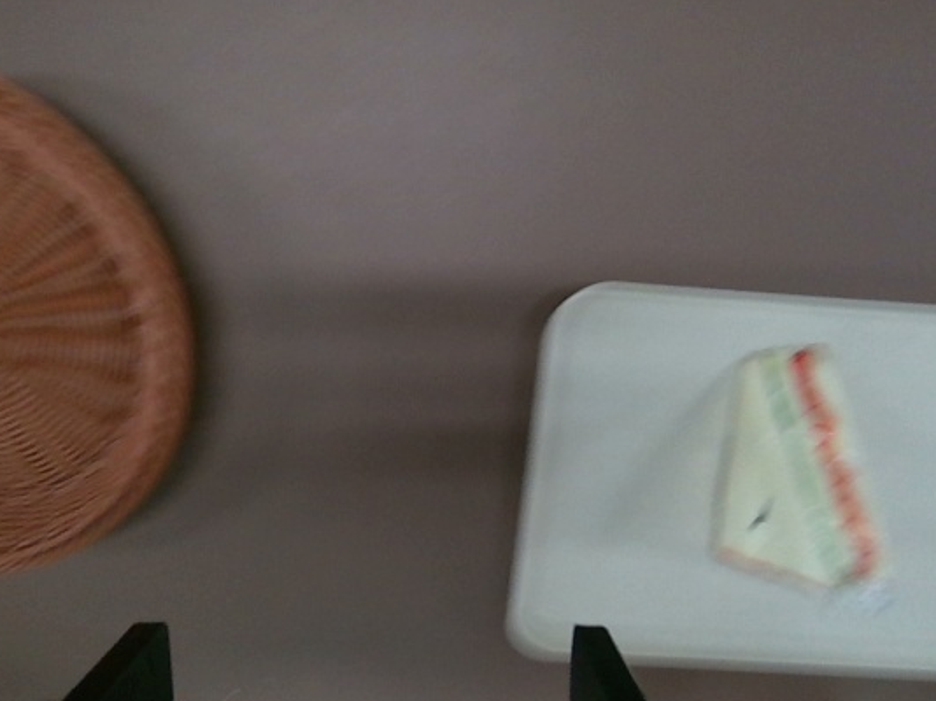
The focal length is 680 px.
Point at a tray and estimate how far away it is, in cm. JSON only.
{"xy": [633, 493], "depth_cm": 45.9}
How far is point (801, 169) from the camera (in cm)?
39.3
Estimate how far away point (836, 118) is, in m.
0.384
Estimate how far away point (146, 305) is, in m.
0.362
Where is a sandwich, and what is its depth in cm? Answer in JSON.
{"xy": [800, 477], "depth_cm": 43.8}
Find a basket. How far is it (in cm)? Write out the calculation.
Position in the image: (4, 407)
Edge pixels: (28, 92), (28, 565)
Span in pixels = 565 - 92 = 473 px
True span ≈ 26.7 cm
Depth = focal length × true span / span in pixels = 680 × 26.7 / 473 = 38.4 cm
